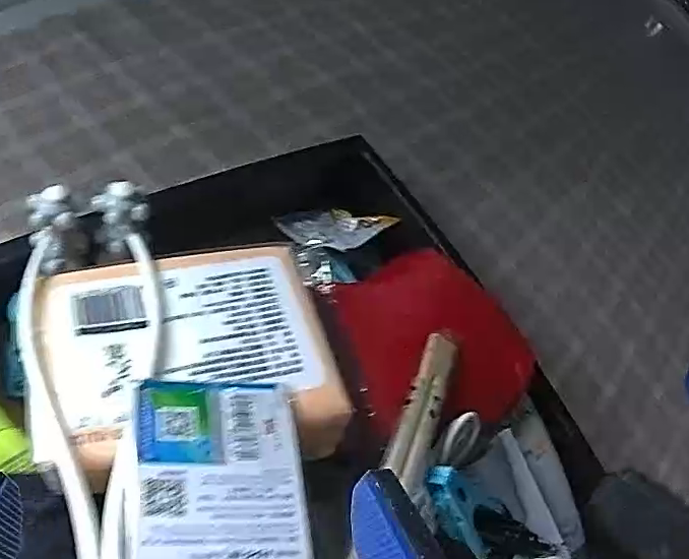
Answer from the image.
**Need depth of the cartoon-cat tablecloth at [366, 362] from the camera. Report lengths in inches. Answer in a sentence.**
I can't answer that: there isn't a cartoon-cat tablecloth in the photo.

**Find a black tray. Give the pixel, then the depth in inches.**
[279, 175], 13.4 inches

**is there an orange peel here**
No

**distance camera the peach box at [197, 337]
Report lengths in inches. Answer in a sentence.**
Looking through the camera, the peach box at [197, 337] is about 8.6 inches away.

